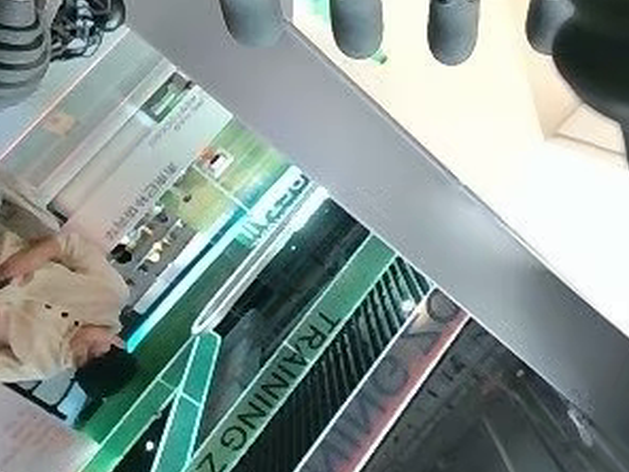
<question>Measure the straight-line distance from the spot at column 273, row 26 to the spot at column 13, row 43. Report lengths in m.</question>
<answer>0.210 metres</answer>
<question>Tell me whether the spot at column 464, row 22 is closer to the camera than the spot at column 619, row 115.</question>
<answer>no</answer>
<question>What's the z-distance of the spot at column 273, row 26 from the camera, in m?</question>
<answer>0.164 metres</answer>
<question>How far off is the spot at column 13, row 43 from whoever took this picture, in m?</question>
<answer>0.328 metres</answer>
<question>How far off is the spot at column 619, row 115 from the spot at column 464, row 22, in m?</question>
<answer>0.115 metres</answer>
